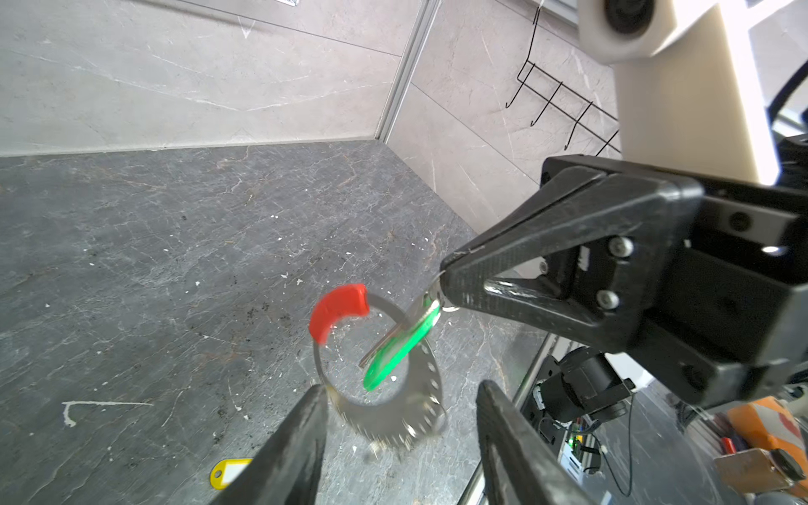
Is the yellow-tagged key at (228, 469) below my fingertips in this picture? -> Yep.
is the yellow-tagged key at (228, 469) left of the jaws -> yep
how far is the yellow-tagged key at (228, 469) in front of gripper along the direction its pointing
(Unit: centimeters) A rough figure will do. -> 10 cm in the pointing direction.
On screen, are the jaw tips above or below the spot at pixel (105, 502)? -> The jaw tips appear above the spot at pixel (105, 502) in the photo.
